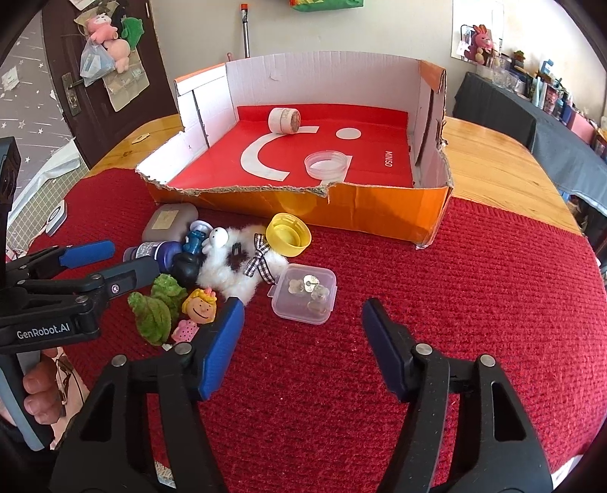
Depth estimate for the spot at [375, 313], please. 9.3 centimeters
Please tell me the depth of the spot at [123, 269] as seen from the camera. 10.7 centimeters
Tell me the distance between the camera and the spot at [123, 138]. 100.2 centimeters
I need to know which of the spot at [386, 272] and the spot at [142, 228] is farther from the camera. the spot at [142, 228]
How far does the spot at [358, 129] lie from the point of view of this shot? 27.8 centimeters
